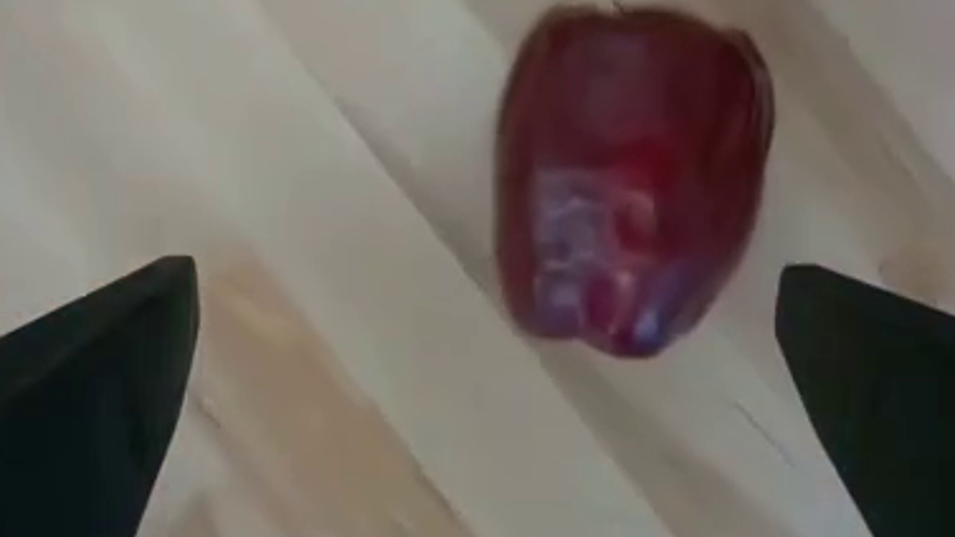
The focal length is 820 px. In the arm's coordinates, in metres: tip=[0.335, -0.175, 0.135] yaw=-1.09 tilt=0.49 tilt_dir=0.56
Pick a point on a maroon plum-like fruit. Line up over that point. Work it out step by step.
Maroon plum-like fruit: pixel (639, 107)
Spot straight below the gripper: (475, 279)
Error right in the picture ≈ 0.034 m
Error up in the picture ≈ 0.037 m
Picture right, in the arm's axes = (cos(yaw), sin(yaw)) = (cos(-1.09), sin(-1.09)) = (0.462, -0.887)
Picture up, in the arm's axes = (-sin(yaw), cos(yaw)) = (0.887, 0.462)
Move = error right × picture right + error up × picture up = 0.034 × (0.462, -0.887) + 0.037 × (0.887, 0.462) = (0.049, -0.013) m
New position = tip + move = (0.335, -0.175) + (0.049, -0.013) = (0.384, -0.188) m
Distance to move = √(0.049² + (-0.013)²) = 0.051 m
Lined up already (within 0.02 m)? 0.051 ≥ 0.02, so no
